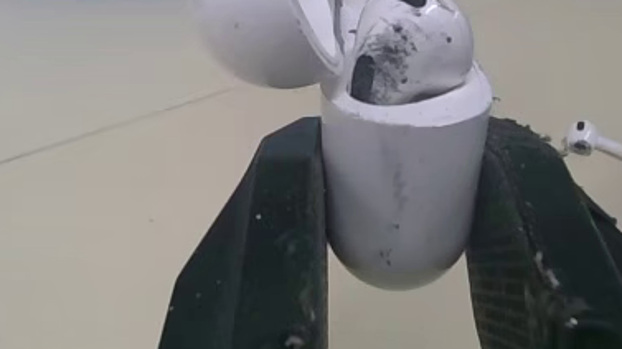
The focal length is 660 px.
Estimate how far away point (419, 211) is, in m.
0.075
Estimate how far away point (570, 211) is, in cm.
6.8
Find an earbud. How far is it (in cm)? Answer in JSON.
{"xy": [414, 55], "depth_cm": 7.1}
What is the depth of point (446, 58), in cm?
7.2
